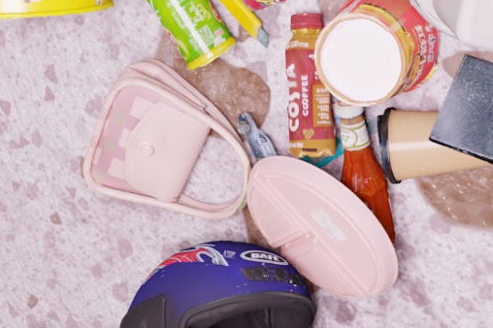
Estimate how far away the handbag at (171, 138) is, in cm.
121.4
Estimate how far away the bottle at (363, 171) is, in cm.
109.2
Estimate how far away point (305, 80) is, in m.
1.060
